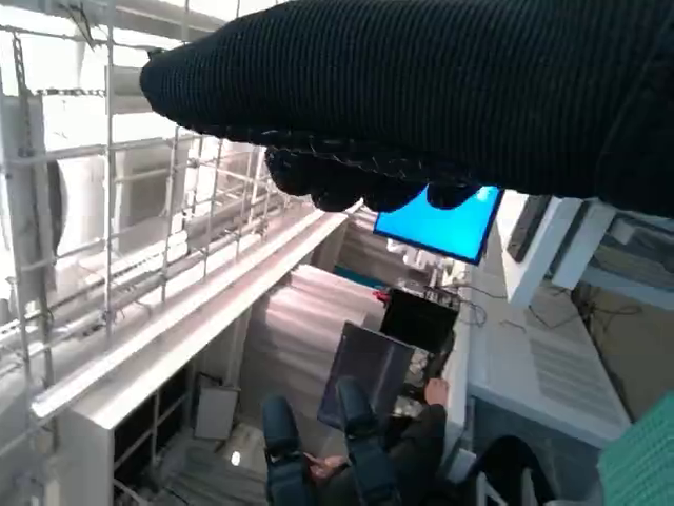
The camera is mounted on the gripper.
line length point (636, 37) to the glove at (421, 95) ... 25 millimetres
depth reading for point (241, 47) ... 69 millimetres
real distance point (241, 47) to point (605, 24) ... 51 millimetres
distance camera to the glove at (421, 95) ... 60 millimetres
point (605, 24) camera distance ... 51 millimetres
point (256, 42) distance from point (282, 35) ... 5 millimetres
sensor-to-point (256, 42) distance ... 68 millimetres
